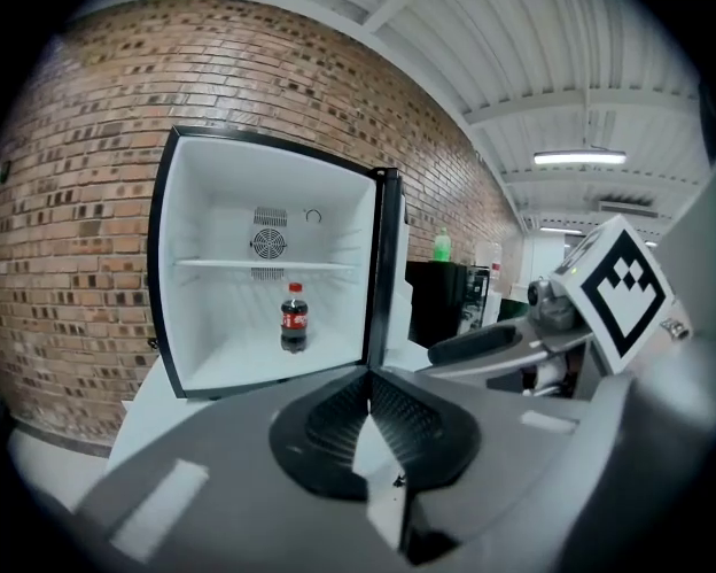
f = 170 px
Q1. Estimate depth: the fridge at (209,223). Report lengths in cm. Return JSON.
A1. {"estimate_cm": 34.2}

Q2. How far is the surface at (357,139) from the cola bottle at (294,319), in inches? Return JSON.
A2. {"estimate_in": 34.0}

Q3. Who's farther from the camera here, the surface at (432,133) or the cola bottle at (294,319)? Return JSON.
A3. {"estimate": "surface at (432,133)"}

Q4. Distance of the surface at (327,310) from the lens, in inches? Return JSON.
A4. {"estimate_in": 21.1}

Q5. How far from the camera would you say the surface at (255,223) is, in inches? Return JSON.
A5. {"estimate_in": 16.0}

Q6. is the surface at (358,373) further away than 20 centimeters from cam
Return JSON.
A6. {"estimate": false}

